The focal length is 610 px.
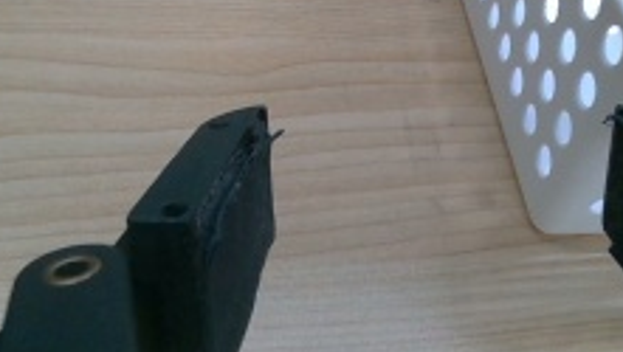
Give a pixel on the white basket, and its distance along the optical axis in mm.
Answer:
(568,32), 151 mm

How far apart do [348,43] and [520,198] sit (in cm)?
8.2

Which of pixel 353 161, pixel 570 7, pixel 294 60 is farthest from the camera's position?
pixel 294 60

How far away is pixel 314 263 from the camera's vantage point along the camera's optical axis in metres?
0.171

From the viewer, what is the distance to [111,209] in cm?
17.5

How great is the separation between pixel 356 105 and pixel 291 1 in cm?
5.4

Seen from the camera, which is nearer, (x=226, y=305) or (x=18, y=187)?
(x=226, y=305)

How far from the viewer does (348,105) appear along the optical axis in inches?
7.97

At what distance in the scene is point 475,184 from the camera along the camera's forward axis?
19.0cm

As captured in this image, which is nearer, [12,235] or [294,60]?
[12,235]

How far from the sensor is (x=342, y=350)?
0.521 ft

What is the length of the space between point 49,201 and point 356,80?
10.1cm

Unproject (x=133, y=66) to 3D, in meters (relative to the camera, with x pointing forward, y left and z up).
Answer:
(0.204, 0.057, 0.036)

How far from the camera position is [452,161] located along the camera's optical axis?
0.635 feet

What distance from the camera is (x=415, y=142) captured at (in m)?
0.197

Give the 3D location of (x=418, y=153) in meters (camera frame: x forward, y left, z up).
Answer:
(0.194, -0.035, 0.007)

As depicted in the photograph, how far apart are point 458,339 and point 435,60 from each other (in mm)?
102

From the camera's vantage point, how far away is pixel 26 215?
0.172 metres
